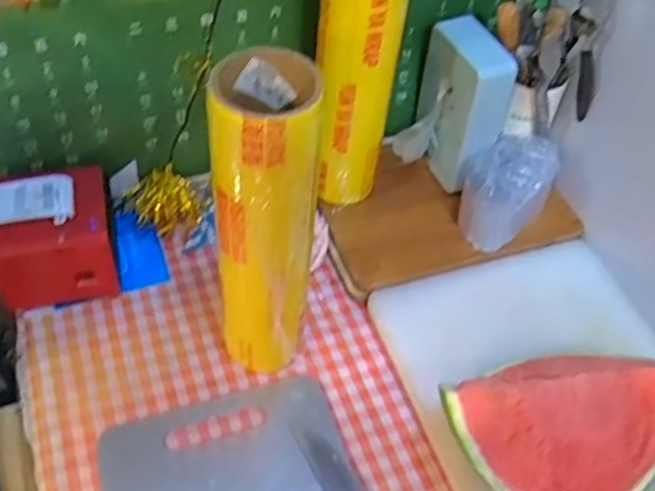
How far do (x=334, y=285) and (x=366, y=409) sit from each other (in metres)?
0.166

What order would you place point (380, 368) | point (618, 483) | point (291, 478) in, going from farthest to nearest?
point (380, 368), point (291, 478), point (618, 483)

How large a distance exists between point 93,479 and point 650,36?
75.2 cm

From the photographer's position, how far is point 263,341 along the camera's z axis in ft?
2.375

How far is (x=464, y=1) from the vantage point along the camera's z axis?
34.23 inches

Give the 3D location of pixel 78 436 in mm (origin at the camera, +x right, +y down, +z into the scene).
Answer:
(-258, 197, 727)

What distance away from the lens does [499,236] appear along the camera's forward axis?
2.774 ft

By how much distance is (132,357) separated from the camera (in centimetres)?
78.9

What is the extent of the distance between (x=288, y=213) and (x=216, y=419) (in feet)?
0.930

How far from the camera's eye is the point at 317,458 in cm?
72.4

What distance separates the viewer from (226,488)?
700 millimetres

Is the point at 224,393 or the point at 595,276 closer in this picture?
the point at 224,393

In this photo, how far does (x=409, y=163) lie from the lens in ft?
2.963

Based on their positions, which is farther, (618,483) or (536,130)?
(536,130)

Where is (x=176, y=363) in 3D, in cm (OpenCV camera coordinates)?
(-17.0, 13.3, 78.7)

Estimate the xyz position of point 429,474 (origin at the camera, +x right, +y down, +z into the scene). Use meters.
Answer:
(0.104, 0.233, 0.718)

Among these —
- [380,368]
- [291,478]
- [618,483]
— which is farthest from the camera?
[380,368]

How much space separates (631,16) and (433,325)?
40.6cm

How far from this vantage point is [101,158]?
83.0cm

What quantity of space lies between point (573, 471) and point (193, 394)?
0.392 meters

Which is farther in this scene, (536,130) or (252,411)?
(536,130)

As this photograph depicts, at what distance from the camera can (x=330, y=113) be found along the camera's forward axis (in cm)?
79.6

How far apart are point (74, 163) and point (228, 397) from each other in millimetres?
327
